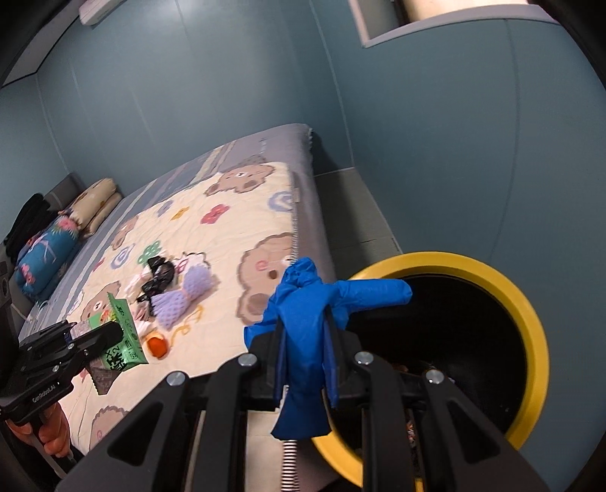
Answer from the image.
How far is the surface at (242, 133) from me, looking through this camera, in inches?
59.2 inches, roughly.
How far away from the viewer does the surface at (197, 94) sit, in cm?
Close to 124.4 centimetres.
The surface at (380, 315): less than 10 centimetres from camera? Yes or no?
no
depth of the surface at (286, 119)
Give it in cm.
It's 144.8 centimetres away.
